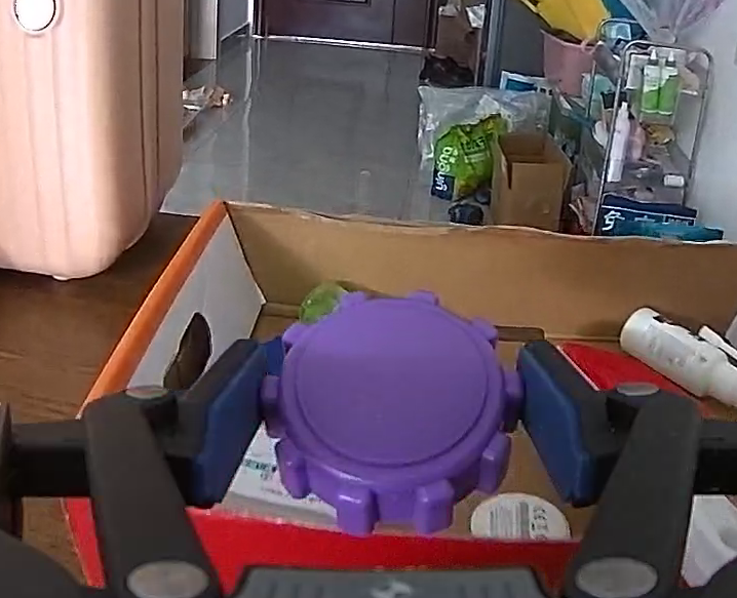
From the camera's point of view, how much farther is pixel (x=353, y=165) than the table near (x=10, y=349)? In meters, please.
about 2.439 meters
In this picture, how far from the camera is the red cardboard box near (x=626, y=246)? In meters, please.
about 0.413 meters
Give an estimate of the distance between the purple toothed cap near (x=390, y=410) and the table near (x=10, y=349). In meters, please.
about 0.323 meters
